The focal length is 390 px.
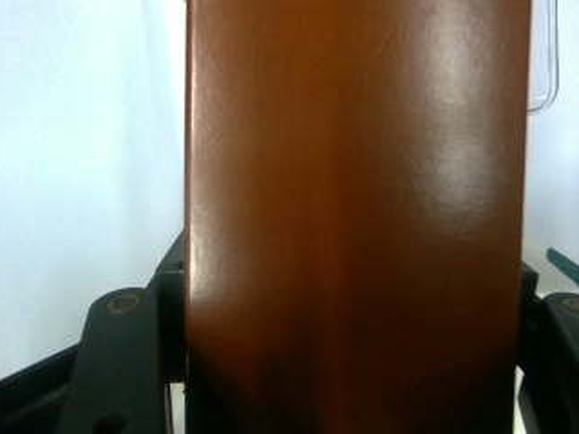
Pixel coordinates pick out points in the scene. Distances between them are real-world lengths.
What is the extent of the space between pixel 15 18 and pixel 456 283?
28.0 centimetres

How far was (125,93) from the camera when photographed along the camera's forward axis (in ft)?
0.78

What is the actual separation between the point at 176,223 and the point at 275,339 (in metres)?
0.19

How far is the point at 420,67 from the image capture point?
67 millimetres

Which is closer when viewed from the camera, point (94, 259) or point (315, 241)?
point (315, 241)

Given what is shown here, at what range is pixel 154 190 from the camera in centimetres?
24.6

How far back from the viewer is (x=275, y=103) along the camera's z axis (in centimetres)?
6.8

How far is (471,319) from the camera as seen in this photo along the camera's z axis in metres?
0.07

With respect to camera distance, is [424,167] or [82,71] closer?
[424,167]

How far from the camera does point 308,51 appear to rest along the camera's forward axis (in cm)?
6.7

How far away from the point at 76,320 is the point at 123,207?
0.08 metres

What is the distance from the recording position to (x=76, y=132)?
0.24 m

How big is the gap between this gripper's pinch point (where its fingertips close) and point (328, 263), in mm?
42

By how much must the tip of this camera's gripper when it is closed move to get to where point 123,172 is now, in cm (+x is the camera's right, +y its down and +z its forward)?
(-11.1, -3.6, 13.1)

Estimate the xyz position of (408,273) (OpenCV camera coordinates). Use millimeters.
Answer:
(21, 10, 70)

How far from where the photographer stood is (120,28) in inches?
9.12

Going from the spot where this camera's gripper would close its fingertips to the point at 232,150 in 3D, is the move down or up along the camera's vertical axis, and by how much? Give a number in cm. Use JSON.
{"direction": "up", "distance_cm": 2.0}

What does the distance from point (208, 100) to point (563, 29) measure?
268mm

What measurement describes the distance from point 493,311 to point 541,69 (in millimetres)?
236

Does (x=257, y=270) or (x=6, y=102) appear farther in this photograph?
(x=6, y=102)

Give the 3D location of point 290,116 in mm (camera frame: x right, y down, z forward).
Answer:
(0, -17, 68)

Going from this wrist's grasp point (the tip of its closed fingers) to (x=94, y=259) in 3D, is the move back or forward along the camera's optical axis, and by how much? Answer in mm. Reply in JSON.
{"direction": "forward", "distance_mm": 138}

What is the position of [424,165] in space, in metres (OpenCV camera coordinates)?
(0.023, -0.009, 0.068)

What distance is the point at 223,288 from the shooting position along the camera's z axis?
7.1 cm

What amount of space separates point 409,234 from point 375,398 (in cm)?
3.1
